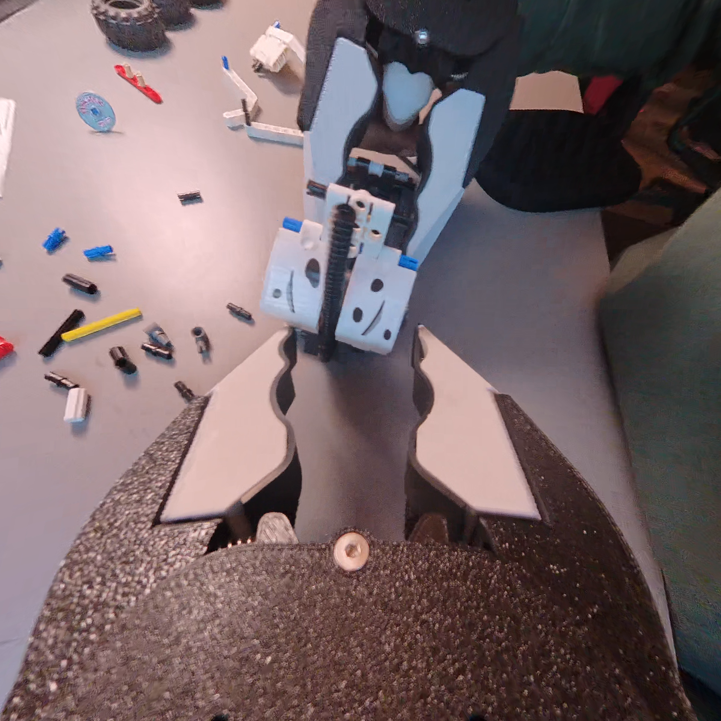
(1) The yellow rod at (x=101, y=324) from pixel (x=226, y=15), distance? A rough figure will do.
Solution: 16 in
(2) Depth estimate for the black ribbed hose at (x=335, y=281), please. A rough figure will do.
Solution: 4 in
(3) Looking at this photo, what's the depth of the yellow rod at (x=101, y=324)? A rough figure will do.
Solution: 7 in
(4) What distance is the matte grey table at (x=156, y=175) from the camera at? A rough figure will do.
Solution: 9 in
